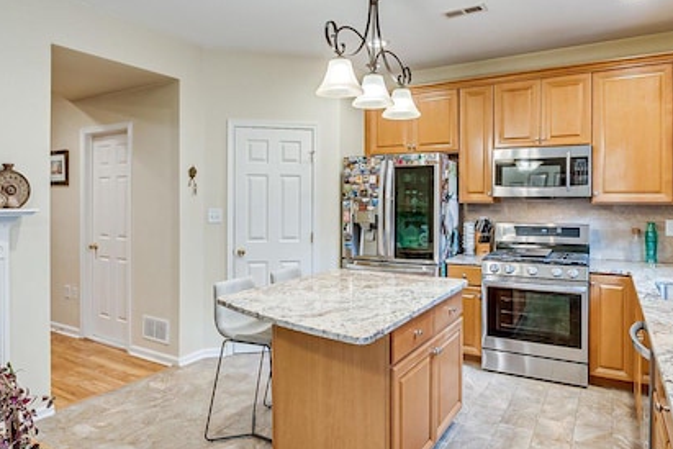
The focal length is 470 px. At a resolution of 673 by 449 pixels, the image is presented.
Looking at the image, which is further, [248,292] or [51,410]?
[51,410]

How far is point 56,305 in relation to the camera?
192 inches

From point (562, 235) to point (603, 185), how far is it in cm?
54

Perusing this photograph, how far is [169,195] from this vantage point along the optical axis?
3883 mm

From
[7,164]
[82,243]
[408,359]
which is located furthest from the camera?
[82,243]

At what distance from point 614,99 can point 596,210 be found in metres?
0.92

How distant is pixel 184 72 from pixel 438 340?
2.89 m

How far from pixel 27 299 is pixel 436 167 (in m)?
3.06

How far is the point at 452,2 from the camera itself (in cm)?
301

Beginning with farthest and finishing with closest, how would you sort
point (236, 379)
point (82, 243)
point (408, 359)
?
point (82, 243)
point (236, 379)
point (408, 359)

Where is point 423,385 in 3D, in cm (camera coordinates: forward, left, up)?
(230, -42, -77)

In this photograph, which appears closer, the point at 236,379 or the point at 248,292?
the point at 248,292

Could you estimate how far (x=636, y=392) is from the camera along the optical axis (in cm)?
286

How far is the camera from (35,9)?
2797 mm

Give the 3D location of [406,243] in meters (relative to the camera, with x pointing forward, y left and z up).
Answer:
(4.06, -0.61, -0.15)

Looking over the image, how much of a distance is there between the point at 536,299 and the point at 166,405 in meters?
2.72

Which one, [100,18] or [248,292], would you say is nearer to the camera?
[248,292]

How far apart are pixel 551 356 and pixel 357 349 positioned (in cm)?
215

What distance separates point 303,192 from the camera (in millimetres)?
4252

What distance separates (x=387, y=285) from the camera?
104 inches

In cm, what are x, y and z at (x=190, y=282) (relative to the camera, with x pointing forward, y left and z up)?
(393, 122, -48)

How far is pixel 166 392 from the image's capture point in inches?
133

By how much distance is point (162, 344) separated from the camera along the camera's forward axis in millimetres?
4003
